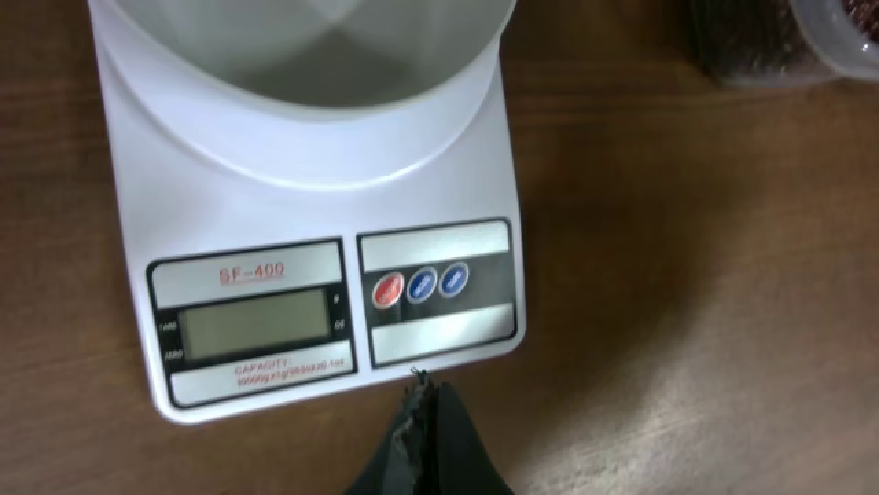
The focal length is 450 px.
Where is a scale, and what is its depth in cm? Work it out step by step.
Pixel: (319, 198)
Edge pixels: (120, 212), (517, 198)
Span in pixels = sqrt((517 - 120)**2 + (212 - 198)**2) = 397 px
True span ~ 15.2 cm
Depth = focal length * true span / span in pixels = 450 * 15.2 / 397 = 17.2 cm
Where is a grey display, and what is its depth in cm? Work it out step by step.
Pixel: (264, 322)
Edge pixels: (183, 335), (325, 313)
Span in pixels = sqrt((325 - 183)**2 + (335 - 313)**2) = 144 px
True span ~ 5.1 cm
Depth = focal length * true span / span in pixels = 450 * 5.1 / 144 = 15.9 cm
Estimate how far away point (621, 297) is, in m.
0.242
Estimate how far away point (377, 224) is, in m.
0.179
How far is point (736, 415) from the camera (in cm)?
26.6
